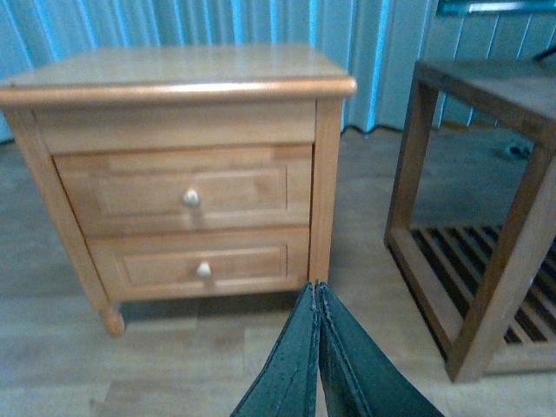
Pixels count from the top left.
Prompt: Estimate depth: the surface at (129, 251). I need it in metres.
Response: 0.577 meters

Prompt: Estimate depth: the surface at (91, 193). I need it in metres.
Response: 0.513 meters

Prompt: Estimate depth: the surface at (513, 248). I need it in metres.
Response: 0.437 meters

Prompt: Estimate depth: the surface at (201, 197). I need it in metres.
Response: 0.533 meters

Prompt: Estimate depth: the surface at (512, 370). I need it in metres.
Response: 0.599 meters

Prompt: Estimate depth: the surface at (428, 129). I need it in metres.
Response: 0.754 meters

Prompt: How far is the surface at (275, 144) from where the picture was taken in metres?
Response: 0.495 meters

